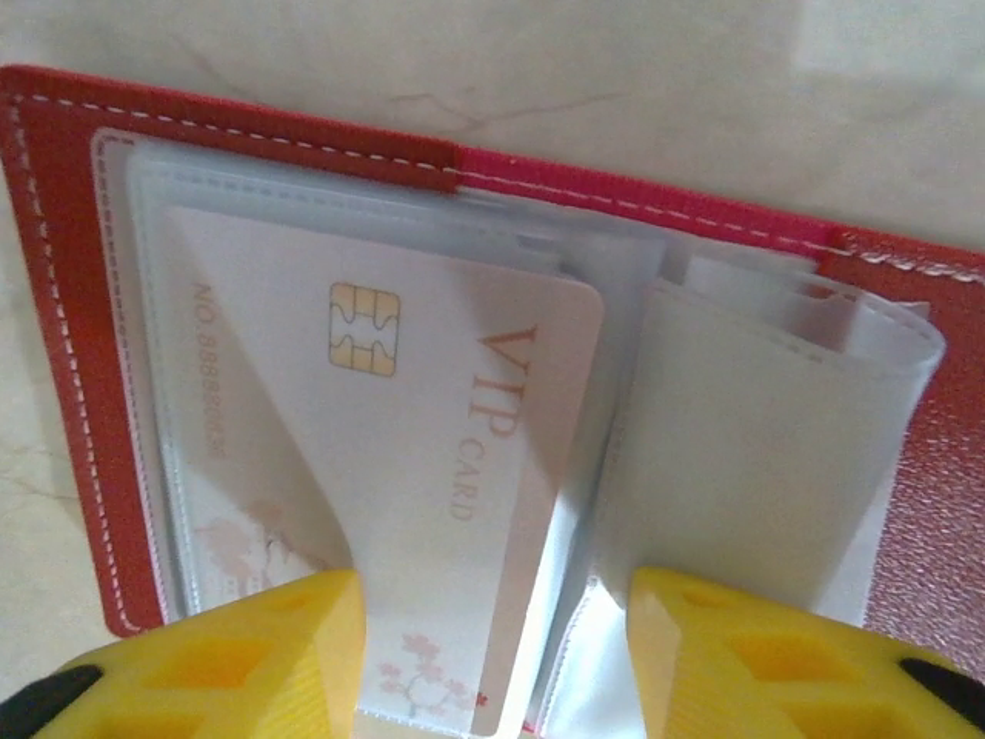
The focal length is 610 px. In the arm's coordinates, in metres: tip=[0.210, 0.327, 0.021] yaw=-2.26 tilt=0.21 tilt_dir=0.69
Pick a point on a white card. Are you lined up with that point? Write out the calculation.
White card: at (371, 401)
Going straight down, the gripper lands at: (495, 599)
Gap right in the picture: about -0.015 m
Gap up in the picture: about 0.034 m
Picture right, in the arm's axes = (cos(yaw), sin(yaw)) = (cos(-2.26), sin(-2.26)) = (-0.636, -0.772)
Picture up, in the arm's axes = (-sin(yaw), cos(yaw)) = (0.772, -0.636)
Move = gap right * picture right + gap up * picture up = -0.015 * (-0.636, -0.772) + 0.034 * (0.772, -0.636) = (0.036, -0.010) m
New position = tip + move = (0.210, 0.327) + (0.036, -0.010) = (0.246, 0.317) m
Length of the move = sqrt(0.036^2 + (-0.010)^2) = 0.037 m
Lined up (within 0.02 m)? 0.037 >= 0.02, so no
